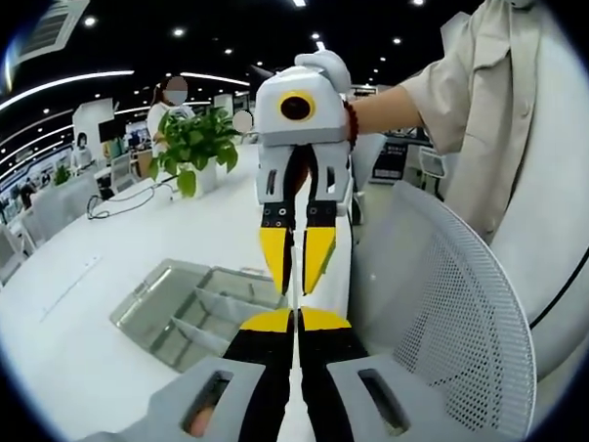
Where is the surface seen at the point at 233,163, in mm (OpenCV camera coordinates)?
(-209, -197, 672)

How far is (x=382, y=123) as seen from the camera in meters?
0.24

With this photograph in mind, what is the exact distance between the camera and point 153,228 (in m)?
0.48

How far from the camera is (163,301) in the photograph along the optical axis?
234mm

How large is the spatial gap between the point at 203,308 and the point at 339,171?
245 mm

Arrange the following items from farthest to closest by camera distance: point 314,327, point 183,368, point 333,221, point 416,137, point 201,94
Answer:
1. point 201,94
2. point 416,137
3. point 183,368
4. point 333,221
5. point 314,327

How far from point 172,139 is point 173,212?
0.25 metres

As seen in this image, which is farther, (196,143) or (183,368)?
(196,143)

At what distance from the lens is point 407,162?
248.1cm

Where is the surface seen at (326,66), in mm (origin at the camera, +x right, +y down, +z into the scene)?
(26, -126, 132)

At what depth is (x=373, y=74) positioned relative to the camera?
4.42 meters

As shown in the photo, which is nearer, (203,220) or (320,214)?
(320,214)

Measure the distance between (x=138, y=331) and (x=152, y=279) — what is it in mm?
105

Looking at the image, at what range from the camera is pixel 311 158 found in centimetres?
18.1

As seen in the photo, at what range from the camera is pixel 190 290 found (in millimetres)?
234

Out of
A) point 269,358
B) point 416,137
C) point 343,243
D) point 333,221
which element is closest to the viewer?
point 269,358

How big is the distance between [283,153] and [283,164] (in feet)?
0.04

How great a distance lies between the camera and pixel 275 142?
0.17 meters

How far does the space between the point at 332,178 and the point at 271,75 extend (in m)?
2.27

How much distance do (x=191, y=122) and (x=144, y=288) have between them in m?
0.55

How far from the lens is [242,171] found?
929mm

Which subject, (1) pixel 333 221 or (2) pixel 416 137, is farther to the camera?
(2) pixel 416 137

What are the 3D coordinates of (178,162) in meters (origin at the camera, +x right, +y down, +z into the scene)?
(-0.378, -0.188, 0.575)
